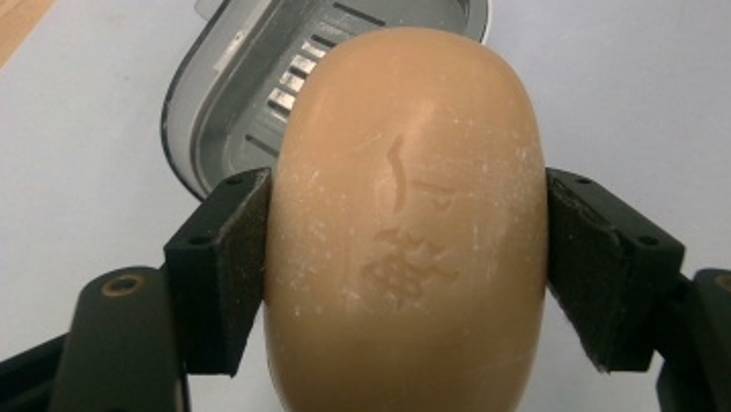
Question: Depth of the grey oval soap dish at (250,96) from the viewer, in m?
Answer: About 0.17 m.

Question: What's the distance to the spot at pixel (619,72) from the camera position, in m?
Answer: About 0.20 m.

Question: If I'm looking through this camera, how far away is the spot at pixel (211,349), in m?
Answer: About 0.08 m.

Question: Given 0.28 m, is the spot at pixel (213,172) nearer the camera than that?
Answer: Yep.

